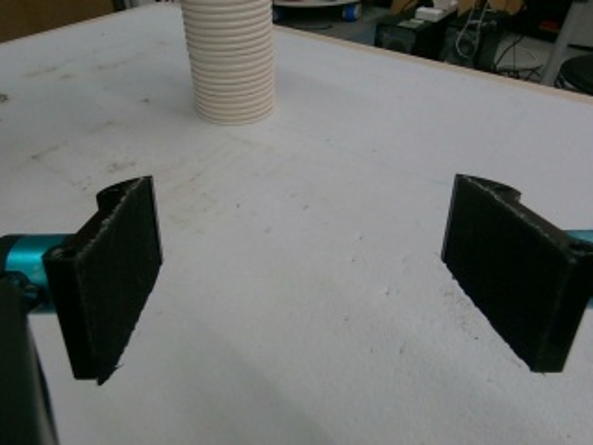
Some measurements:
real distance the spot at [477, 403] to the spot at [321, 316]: 73 mm
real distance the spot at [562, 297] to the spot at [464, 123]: 296 mm
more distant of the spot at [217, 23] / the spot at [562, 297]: the spot at [217, 23]
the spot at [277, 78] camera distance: 414 mm
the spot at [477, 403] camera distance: 167 mm
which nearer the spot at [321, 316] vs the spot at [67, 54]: the spot at [321, 316]
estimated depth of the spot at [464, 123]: 343 mm
